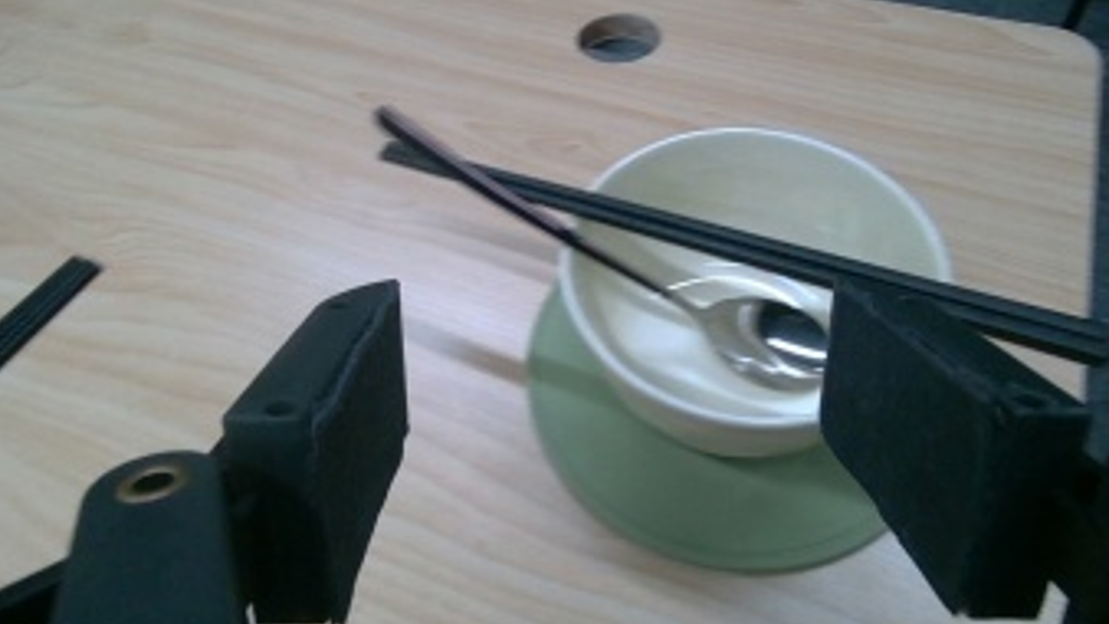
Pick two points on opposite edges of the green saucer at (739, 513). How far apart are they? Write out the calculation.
Real size ≈ 12.5 cm
Opposite edges: (530, 380), (838, 556)
Size in pixels = √((838 − 530)² + (556 − 380)²) = 355 px
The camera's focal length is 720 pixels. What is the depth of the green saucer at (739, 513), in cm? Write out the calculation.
Distance = focal length × real size / size in pixels = 720 × 12.5 / 355 = 25.4 cm
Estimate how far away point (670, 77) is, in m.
0.398
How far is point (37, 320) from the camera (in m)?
0.329
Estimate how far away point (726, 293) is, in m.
0.281
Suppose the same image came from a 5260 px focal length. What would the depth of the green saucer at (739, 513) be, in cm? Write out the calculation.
Distance = focal length × real size / size in pixels = 5260 × 12.5 / 355 = 185.2 cm
